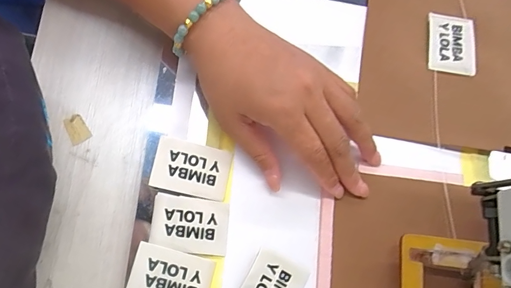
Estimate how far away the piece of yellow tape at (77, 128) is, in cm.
30.9
